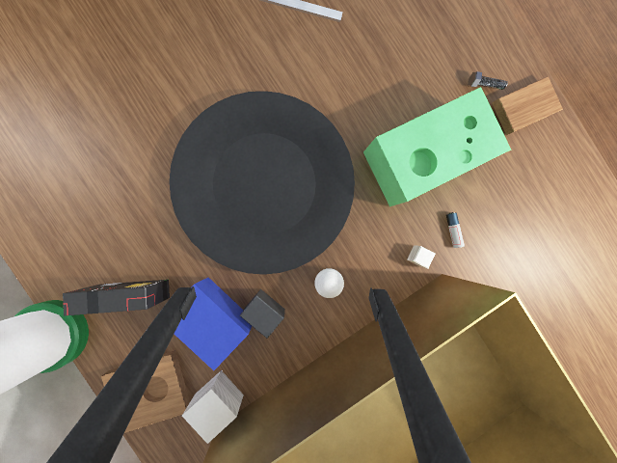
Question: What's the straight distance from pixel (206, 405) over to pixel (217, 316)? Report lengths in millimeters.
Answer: 111 millimetres.

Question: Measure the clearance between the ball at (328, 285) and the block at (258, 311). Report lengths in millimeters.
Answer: 52 millimetres.

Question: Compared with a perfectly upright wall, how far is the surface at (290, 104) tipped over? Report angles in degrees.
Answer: 76°.

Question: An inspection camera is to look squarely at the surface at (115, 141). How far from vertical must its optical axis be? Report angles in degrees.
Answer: 0°.

